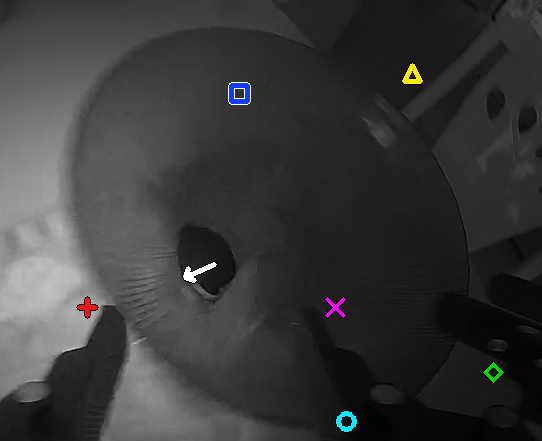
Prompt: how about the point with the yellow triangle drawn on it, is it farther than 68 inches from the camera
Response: yes

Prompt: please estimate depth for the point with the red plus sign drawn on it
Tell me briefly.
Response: Estimated at 8.3 inches.

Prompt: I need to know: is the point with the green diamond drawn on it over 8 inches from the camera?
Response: yes

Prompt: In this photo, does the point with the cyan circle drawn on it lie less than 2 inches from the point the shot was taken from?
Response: no

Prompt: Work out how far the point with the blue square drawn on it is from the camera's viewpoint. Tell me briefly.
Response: Approximately 11.7 inches.

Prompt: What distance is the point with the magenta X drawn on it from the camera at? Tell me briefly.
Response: Maybe 11.0 inches.

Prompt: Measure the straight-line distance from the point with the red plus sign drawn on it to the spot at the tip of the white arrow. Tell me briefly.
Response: Roughly 2.4 inches.

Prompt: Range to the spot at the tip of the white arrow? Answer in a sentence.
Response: It's roughly 8.8 inches from the lens.

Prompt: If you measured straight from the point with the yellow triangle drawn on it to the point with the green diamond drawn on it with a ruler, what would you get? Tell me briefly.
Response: ~91.9 inches

